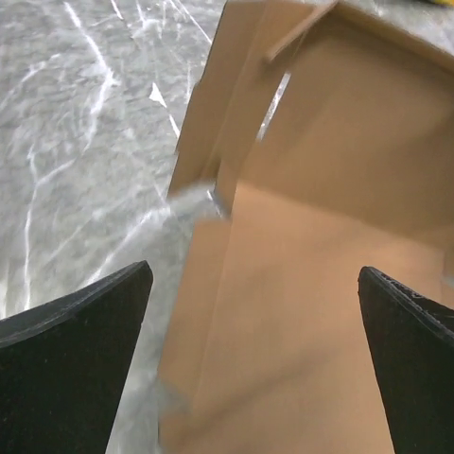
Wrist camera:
(1) How far forward must the end effector still travel before its fingertips draw even with the paper box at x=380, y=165 (cm)? Leave out the unit.
Solution: 12.5
(2) how much do we shift the wrist sideways to center the fingers on the paper box
I need it in cm.
Solution: right 8.6
